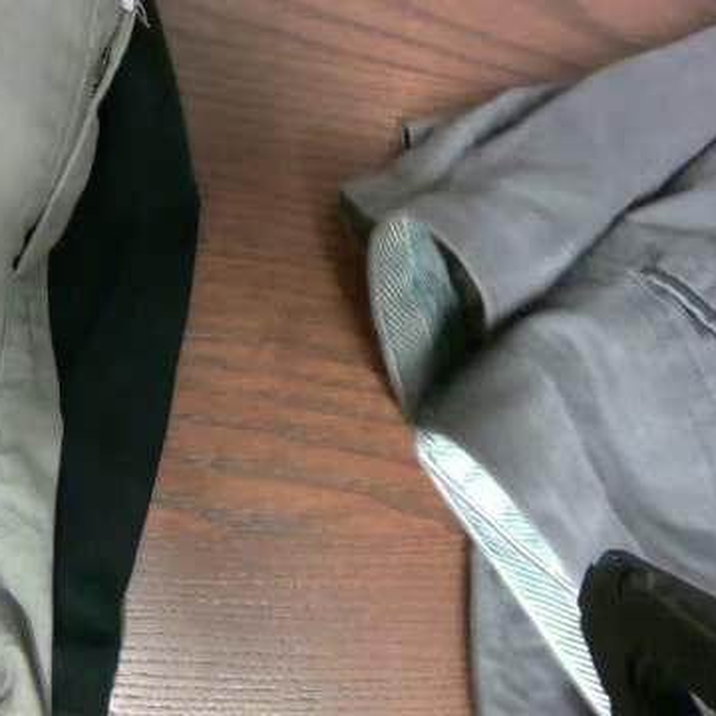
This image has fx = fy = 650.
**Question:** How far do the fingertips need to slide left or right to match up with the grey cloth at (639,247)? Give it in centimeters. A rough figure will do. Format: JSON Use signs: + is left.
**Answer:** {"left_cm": -13}

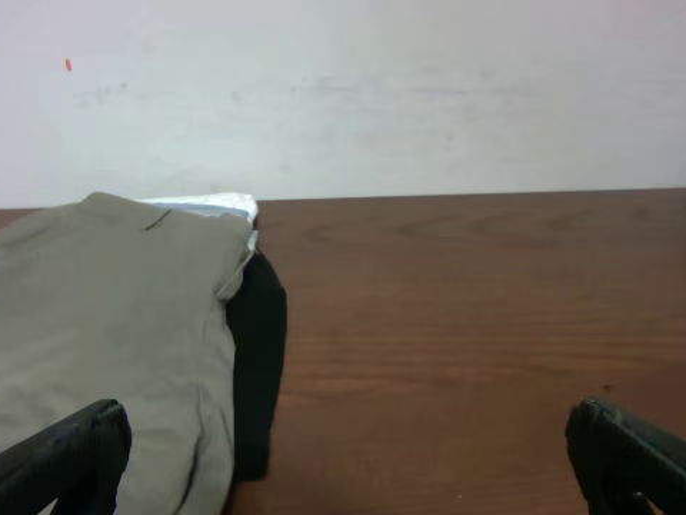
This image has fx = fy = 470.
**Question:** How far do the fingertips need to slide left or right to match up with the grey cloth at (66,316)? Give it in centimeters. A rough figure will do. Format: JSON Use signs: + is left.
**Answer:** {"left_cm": 22}

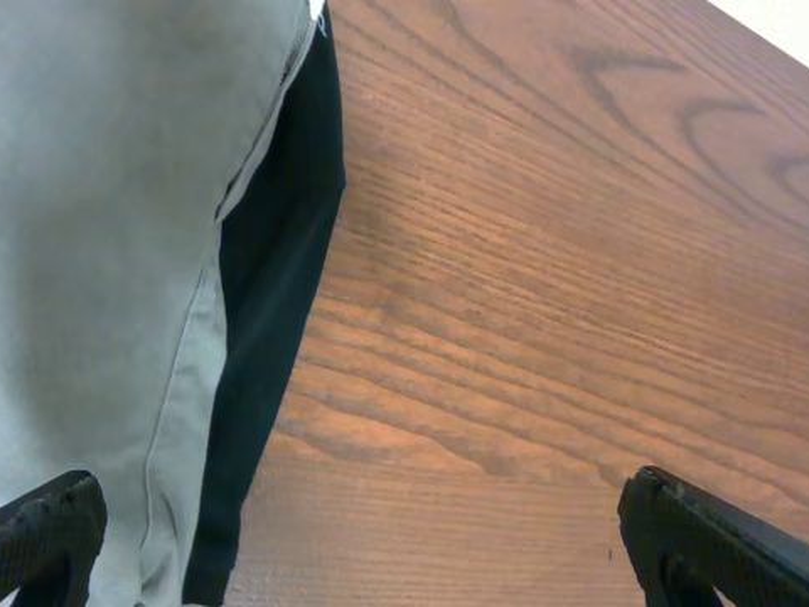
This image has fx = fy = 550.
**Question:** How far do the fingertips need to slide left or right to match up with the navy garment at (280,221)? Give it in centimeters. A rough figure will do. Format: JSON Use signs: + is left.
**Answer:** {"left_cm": 4}

